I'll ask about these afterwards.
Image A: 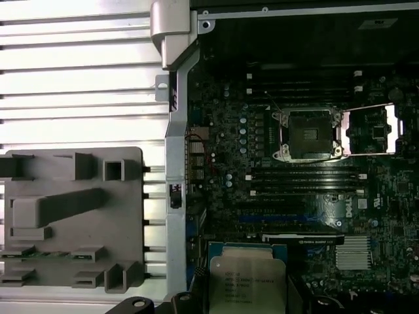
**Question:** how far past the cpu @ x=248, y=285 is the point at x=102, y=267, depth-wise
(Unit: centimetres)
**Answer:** ~24.9 cm.

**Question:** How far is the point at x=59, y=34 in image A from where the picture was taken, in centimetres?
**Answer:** ~40.5 cm.

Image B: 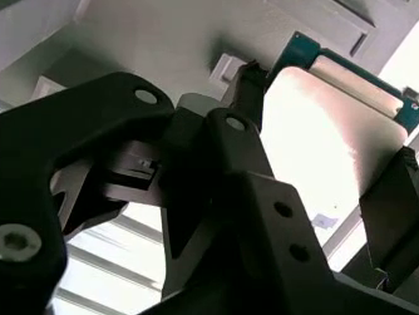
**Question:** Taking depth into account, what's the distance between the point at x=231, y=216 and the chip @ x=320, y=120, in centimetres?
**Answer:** ~6.8 cm.

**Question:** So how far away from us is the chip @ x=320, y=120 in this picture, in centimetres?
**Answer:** ~14.9 cm.

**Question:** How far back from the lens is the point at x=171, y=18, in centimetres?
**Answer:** ~24.6 cm.

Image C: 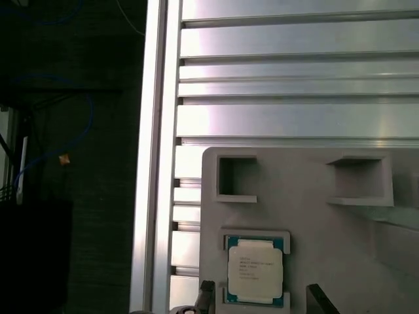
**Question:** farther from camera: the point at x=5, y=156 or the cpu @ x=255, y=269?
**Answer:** The point at x=5, y=156.

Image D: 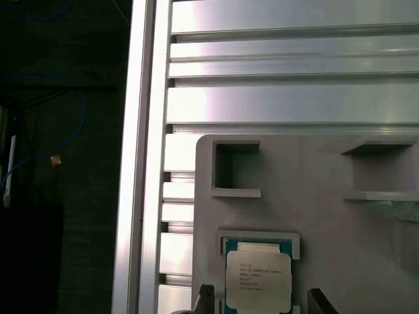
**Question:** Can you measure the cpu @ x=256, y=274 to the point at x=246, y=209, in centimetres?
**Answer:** ~4.5 cm.

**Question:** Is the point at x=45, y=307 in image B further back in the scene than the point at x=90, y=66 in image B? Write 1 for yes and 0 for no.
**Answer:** 0

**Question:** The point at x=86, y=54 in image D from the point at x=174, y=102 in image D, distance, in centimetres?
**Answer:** ~108.9 cm.

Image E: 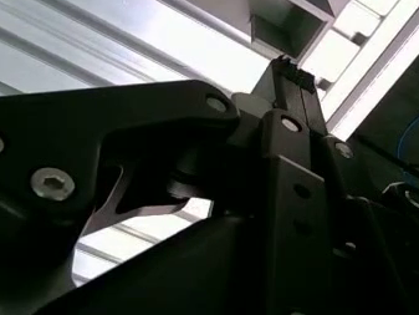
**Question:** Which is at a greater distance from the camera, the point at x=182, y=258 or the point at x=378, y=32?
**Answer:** The point at x=378, y=32.

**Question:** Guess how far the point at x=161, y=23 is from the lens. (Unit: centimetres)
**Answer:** ~31.9 cm.

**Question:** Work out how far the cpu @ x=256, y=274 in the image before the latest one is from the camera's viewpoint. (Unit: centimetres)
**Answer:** ~18.0 cm.

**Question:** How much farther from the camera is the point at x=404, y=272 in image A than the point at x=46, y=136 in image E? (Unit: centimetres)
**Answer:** 25.1 cm.

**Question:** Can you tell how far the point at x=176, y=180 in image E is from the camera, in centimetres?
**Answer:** ~11.8 cm.

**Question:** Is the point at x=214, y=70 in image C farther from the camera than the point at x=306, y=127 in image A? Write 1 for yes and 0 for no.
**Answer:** 0

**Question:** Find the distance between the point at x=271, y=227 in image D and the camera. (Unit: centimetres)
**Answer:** ~19.2 cm.

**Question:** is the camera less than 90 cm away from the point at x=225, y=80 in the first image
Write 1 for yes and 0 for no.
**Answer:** 1

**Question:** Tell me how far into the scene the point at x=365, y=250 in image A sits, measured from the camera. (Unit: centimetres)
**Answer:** ~33.6 cm.

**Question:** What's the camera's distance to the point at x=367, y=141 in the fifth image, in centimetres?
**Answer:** ~127.1 cm.

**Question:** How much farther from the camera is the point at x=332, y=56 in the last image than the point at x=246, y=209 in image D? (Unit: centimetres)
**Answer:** 12.9 cm.

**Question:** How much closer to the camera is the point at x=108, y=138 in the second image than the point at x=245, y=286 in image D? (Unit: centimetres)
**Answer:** 8.1 cm.

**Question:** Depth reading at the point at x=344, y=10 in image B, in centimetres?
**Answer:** ~22.3 cm.

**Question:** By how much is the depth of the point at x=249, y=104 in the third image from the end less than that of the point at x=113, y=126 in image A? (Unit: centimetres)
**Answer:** 15.0 cm.

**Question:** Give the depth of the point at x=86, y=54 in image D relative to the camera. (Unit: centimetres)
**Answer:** ~111.2 cm.

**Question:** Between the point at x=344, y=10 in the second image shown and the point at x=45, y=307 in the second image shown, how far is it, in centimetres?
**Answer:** ~19.5 cm.

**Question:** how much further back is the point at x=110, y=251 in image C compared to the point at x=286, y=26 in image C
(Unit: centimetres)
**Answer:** ~79.5 cm.

